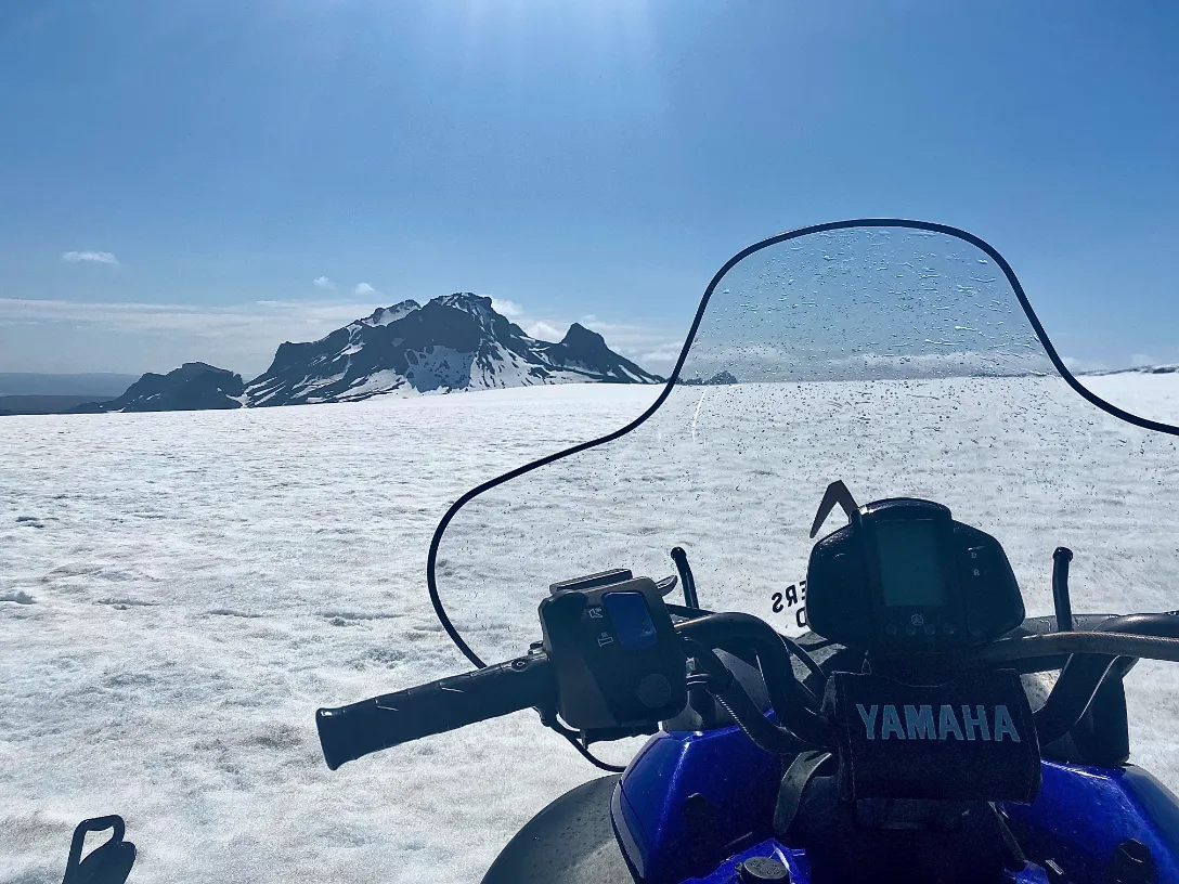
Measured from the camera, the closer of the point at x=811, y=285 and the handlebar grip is the handlebar grip.
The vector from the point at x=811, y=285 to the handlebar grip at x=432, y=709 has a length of 0.44 m.
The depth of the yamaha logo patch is 0.50 m.
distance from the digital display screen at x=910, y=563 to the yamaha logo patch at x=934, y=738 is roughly 0.11 m
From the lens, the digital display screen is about 0.57 m away.
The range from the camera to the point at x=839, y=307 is 0.72 m.
